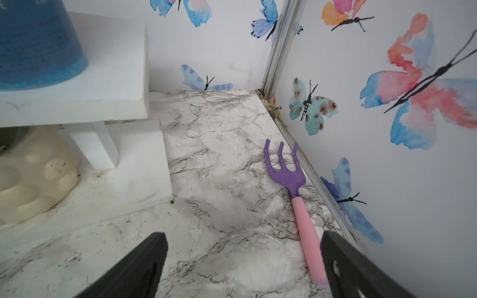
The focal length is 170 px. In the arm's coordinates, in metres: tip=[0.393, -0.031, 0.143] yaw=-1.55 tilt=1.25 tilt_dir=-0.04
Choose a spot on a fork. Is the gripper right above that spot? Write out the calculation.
Fork: pixel (290, 179)
Where the gripper would land: (218, 284)
Error right in the image ≈ 0.112 m
Error up in the image ≈ 0.139 m
Image right, in the arm's axes = (cos(yaw), sin(yaw)) = (cos(-1.55), sin(-1.55)) = (0.021, -1.000)
Image up, in the arm's axes = (-sin(yaw), cos(yaw)) = (1.000, 0.021)
Move = error right × image right + error up × image up = 0.112 × (0.021, -1.000) + 0.139 × (1.000, 0.021) = (0.141, -0.109) m
Target = tip + move = (0.393, -0.031) + (0.141, -0.109) = (0.534, -0.140) m
Distance to move = √(0.141² + (-0.109)²) = 0.178 m
Lined up (within 0.02 m)? 0.178 ≥ 0.02, so no
